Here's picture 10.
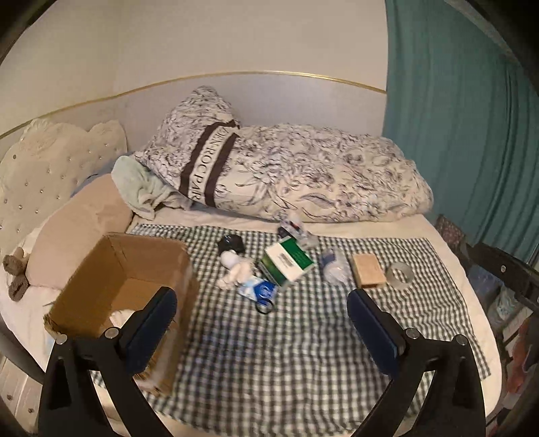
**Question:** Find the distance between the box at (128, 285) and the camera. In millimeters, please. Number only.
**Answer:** 437

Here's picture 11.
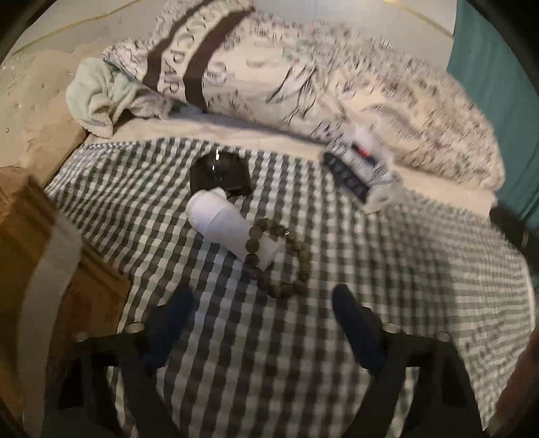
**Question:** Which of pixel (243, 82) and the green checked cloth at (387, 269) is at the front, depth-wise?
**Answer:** green checked cloth at (387, 269)

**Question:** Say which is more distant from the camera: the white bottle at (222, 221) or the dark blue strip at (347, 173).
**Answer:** dark blue strip

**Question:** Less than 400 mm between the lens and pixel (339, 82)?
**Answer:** yes

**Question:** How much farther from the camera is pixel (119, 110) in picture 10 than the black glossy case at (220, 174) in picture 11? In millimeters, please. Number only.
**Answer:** 977

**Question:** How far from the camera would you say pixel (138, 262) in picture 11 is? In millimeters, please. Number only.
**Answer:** 186

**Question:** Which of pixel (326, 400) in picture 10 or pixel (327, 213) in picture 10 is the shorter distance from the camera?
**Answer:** pixel (326, 400) in picture 10

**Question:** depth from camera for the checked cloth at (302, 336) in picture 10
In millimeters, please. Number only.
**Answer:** 368

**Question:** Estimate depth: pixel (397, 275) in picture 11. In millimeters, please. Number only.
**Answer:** 192

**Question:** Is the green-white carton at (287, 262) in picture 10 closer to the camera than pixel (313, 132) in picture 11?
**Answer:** no

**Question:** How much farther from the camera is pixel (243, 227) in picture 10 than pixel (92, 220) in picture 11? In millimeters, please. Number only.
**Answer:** 468

